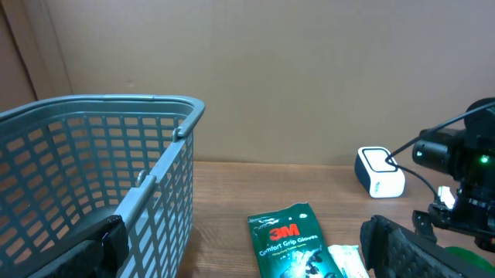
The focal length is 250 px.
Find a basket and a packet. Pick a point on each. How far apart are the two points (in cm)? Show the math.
Basket: at (85, 143), depth ≈ 51.1 cm
Packet: at (292, 255), depth ≈ 43.8 cm
Difference across the image ≈ 45.5 cm
Depth difference = 51.1 - 43.8 = 7.3 cm
Distance = √(difference across the image² + depth difference²) = √(45.5² + 7.3²) = 46.1 cm
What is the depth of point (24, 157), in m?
0.412
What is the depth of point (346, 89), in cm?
67.3
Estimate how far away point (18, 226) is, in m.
0.371
